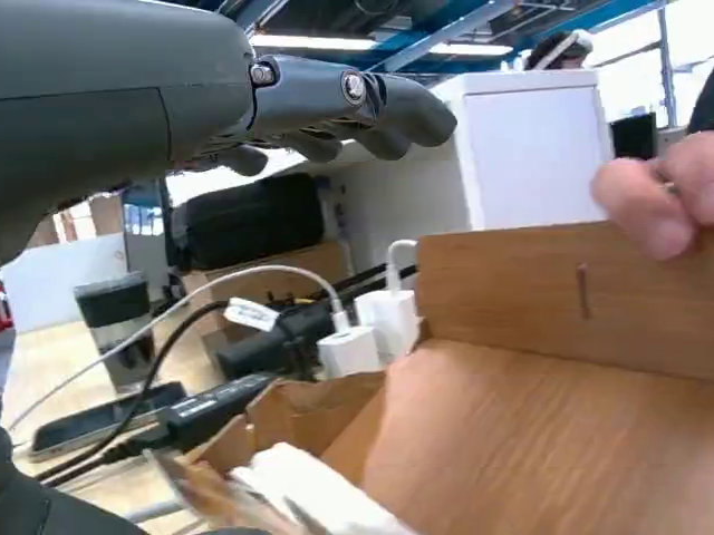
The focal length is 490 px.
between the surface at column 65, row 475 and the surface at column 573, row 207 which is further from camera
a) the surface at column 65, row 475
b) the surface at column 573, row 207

b) the surface at column 573, row 207

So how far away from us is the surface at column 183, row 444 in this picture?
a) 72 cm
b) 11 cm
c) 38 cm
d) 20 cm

c) 38 cm

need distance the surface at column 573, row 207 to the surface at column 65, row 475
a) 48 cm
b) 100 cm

a) 48 cm

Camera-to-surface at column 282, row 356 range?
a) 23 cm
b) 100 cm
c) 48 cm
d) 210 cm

c) 48 cm

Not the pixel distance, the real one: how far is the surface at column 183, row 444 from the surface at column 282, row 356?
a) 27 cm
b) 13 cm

b) 13 cm

